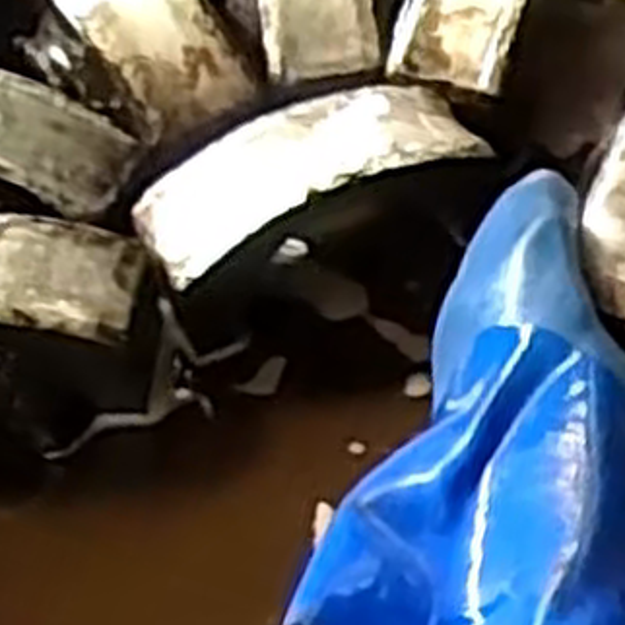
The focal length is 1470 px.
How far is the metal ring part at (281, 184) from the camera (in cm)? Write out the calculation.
Opposite edges: (141, 240), (449, 107)
Physical size ≈ 15.4 cm
Size in pixels = sqrt((449 - 141)^2 + (240 - 107)^2) = 335 px
Depth = focal length * physical size / size in pixels = 1470 * 15.4 / 335 = 67.6 cm
